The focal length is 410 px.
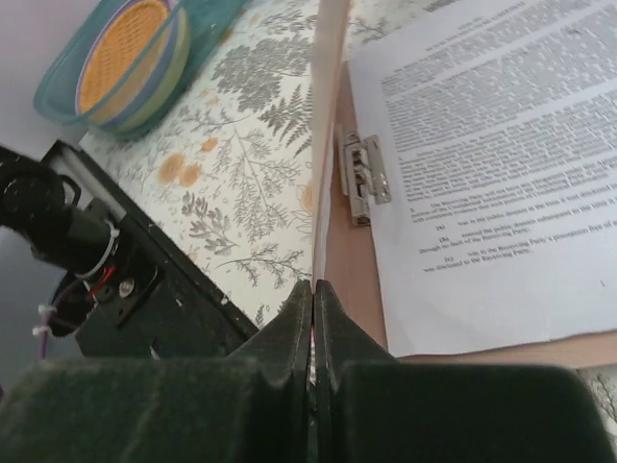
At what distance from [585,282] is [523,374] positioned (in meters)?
0.217

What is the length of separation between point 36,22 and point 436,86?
56.8 cm

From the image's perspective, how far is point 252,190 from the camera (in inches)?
14.69

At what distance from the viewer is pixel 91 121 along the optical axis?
1.597 ft

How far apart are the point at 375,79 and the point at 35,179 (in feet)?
1.002

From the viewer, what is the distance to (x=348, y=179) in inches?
12.07

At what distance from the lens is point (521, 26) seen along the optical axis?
0.301 m

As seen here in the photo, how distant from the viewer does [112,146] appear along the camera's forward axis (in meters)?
0.564

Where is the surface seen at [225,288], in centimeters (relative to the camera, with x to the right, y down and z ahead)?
(-6.8, 4.7, 33.7)

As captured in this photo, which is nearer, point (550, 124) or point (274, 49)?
point (550, 124)

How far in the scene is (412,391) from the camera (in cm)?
3.2

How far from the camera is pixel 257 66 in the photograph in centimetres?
46.3

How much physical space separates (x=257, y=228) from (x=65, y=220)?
0.188 m

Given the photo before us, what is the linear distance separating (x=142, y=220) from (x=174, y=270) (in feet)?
0.306

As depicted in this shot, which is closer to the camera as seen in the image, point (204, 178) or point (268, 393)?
point (268, 393)

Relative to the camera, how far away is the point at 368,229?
0.948ft

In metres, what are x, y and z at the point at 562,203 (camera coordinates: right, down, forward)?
(0.146, -0.016, 0.230)

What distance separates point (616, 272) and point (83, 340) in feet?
1.441

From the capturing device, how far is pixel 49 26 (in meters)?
0.585

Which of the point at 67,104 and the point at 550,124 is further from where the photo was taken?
the point at 67,104

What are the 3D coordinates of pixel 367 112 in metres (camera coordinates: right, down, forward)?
(0.049, -0.100, 0.343)

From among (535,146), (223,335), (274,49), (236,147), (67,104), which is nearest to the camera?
(535,146)

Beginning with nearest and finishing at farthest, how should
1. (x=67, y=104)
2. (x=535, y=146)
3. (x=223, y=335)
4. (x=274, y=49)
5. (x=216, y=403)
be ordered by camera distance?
(x=216, y=403), (x=535, y=146), (x=223, y=335), (x=274, y=49), (x=67, y=104)
